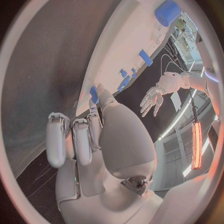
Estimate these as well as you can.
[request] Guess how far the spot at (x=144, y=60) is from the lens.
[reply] 12.2 centimeters
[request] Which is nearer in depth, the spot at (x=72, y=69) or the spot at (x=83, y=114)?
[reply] the spot at (x=72, y=69)
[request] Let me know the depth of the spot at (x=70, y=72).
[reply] 6.3 centimeters
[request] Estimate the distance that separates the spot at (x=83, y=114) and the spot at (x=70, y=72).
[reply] 18.1 centimeters
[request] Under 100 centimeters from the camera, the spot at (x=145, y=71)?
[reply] yes
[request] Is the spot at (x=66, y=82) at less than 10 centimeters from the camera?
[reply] yes
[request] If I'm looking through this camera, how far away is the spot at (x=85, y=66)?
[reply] 7.5 centimeters
